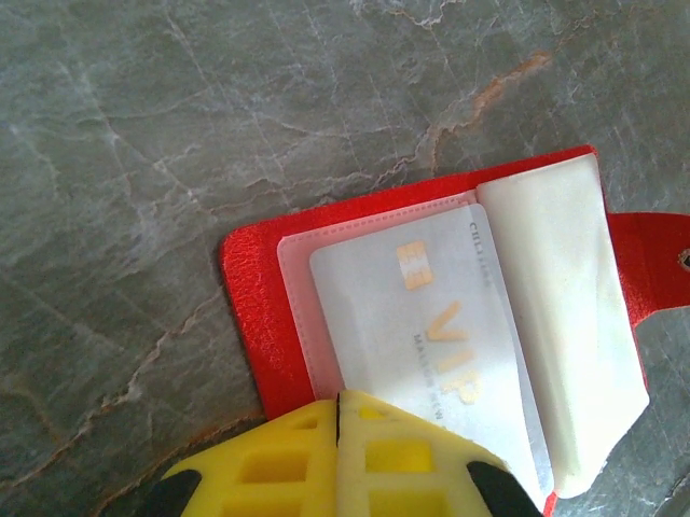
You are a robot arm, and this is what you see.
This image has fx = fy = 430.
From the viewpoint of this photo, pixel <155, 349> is 8.0 cm away.
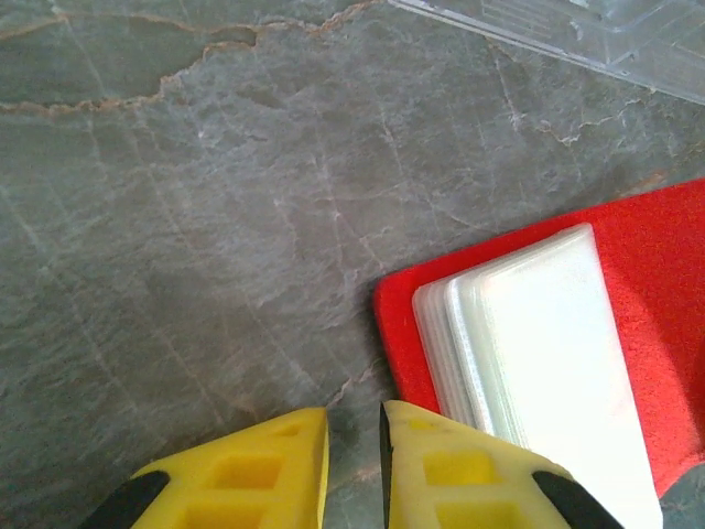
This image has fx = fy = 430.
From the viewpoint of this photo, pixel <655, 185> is 17.4 cm away.
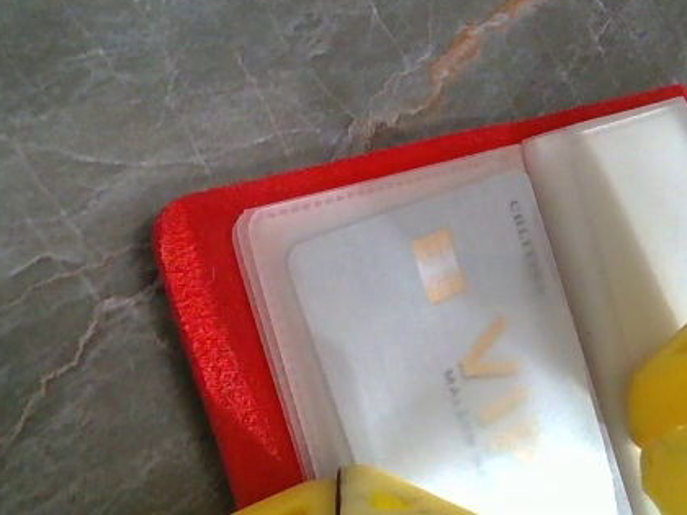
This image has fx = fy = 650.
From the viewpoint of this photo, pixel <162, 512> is 8.6 cm away.
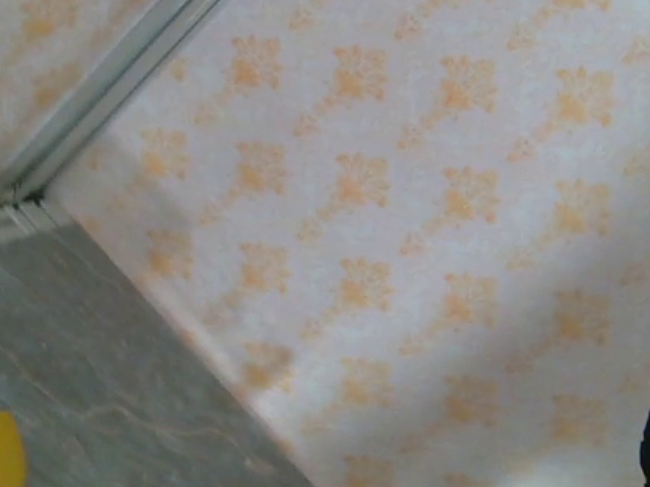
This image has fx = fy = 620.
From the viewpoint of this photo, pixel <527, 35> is 51.1 cm away.
